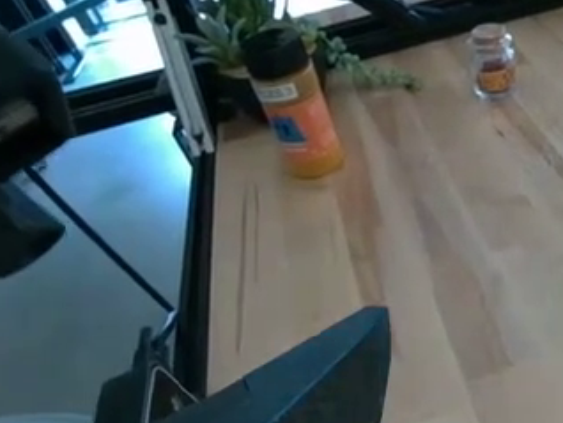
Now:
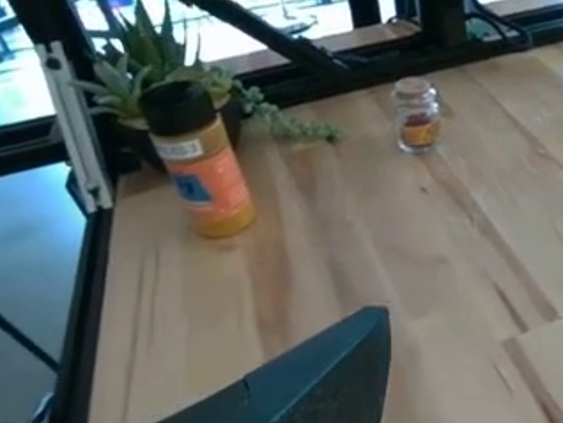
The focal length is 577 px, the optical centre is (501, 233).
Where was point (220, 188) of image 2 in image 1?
[312, 130]
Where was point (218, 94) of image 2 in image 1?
[308, 42]
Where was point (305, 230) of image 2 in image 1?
[389, 172]
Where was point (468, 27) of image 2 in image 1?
out of view
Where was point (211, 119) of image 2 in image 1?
[304, 64]
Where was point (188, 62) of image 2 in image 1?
[277, 16]
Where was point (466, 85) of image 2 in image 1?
[539, 34]
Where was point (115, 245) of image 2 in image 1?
[219, 186]
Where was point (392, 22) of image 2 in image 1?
out of view
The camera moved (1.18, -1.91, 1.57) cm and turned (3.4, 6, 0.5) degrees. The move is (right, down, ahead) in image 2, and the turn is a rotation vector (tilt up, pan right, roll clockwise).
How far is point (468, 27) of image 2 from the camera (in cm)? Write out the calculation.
Match in image 1: out of view, so can't triangulate
Depth by eye ≈ 67.8 cm
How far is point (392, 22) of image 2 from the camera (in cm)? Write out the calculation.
Match in image 1: out of view, so can't triangulate
Depth by eye ≈ 77.0 cm
